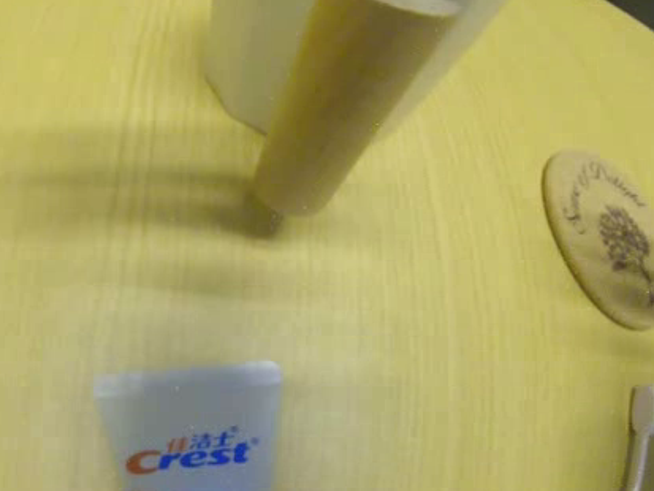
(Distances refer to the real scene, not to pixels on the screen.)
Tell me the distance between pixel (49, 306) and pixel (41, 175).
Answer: Close to 45 mm.
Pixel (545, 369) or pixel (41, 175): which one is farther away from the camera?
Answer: Farther: pixel (545, 369)
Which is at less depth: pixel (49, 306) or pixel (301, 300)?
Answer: Pixel (49, 306) is nearer the lens.
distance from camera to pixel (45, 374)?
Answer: 103 mm or so.
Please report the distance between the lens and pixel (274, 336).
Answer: 127 mm, roughly.
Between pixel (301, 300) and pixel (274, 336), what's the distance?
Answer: Best guess: 14 mm.
